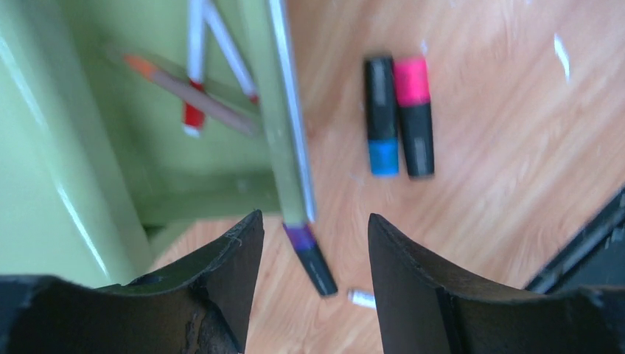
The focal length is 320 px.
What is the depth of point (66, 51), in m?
0.16
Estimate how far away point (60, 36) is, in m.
0.15
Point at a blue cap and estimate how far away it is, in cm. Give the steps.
Location: (382, 147)
Endpoints: (383, 140), (384, 176)
Size in the image = √((384 - 383)² + (176 - 140)²) = 36 px
Real size ≈ 3.4 cm
Distance = focal length × real size / size in the image = 320 × 3.4 / 36 = 30.2 cm
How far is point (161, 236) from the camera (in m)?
0.22
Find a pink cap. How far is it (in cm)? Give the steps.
Location: (410, 88)
Endpoints: (408, 58), (414, 105)
Size in the image = √((414 - 408)² + (105 - 58)²) = 47 px
Real size ≈ 3.8 cm
Distance = focal length × real size / size in the image = 320 × 3.8 / 47 = 25.9 cm
